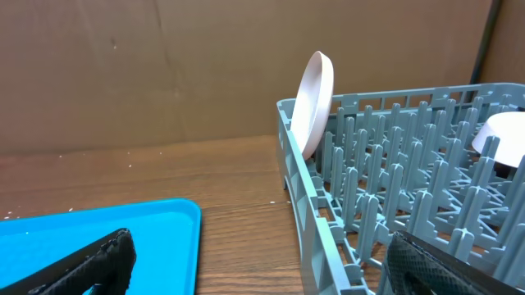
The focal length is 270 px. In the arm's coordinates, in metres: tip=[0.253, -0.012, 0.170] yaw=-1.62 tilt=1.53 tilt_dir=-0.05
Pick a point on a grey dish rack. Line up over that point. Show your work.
Grey dish rack: at (396, 175)
Spot straight below the gripper: below the picture
Error right in the picture ≈ 0.147 m
Error up in the picture ≈ 0.185 m
Picture right, in the arm's axes = (cos(yaw), sin(yaw)) = (cos(-1.62), sin(-1.62)) = (-0.049, -0.999)
Picture up, in the arm's axes = (-sin(yaw), cos(yaw)) = (0.999, -0.049)
Move = error right * picture right + error up * picture up = 0.147 * (-0.049, -0.999) + 0.185 * (0.999, -0.049) = (0.178, -0.156) m
Target = tip + move = (0.253, -0.012) + (0.178, -0.156) = (0.431, -0.168) m
Length of the move = sqrt(0.178^2 + (-0.156)^2) = 0.237 m
Lined up already (within 0.02 m)? 0.237 >= 0.02, so no
